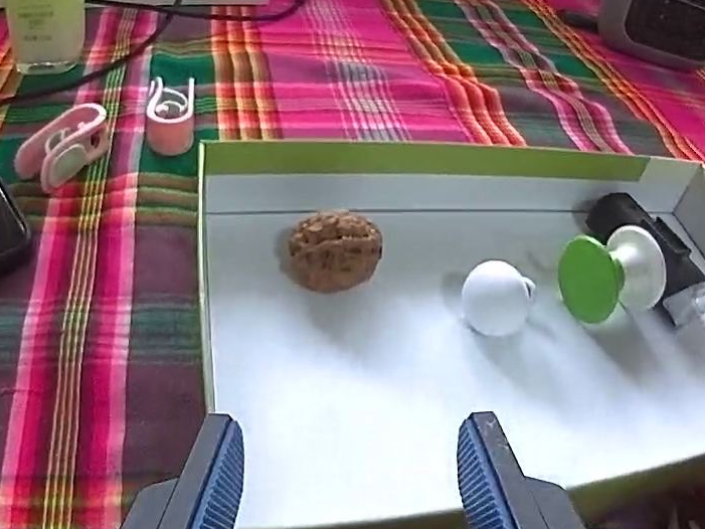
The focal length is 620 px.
### Is the walnut's center x pixel coordinate less than the white knob's?
yes

### Reading this photo left to right like a line of text, which comes first, the white knob or the walnut?
the walnut

